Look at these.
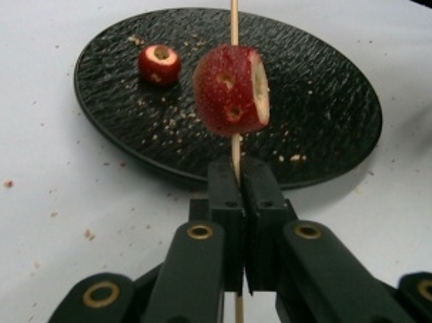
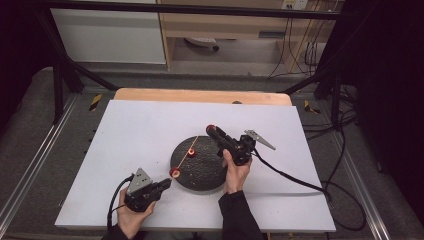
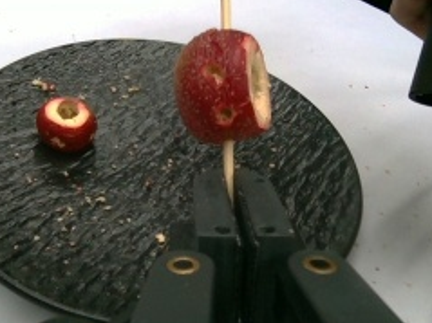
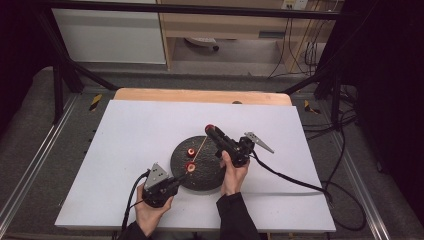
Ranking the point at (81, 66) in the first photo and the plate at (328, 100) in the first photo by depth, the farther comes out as the plate at (328, 100) in the first photo.
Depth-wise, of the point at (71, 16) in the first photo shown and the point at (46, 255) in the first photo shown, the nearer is the point at (46, 255) in the first photo shown.
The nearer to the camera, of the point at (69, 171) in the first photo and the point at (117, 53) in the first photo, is the point at (69, 171) in the first photo.
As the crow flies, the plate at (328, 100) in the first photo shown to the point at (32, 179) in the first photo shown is 0.20 m.
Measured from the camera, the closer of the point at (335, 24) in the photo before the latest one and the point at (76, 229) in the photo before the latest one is the point at (76, 229) in the photo before the latest one.
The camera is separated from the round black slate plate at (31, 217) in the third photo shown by 0.16 m.
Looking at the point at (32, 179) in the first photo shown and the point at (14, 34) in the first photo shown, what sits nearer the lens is the point at (32, 179) in the first photo shown.
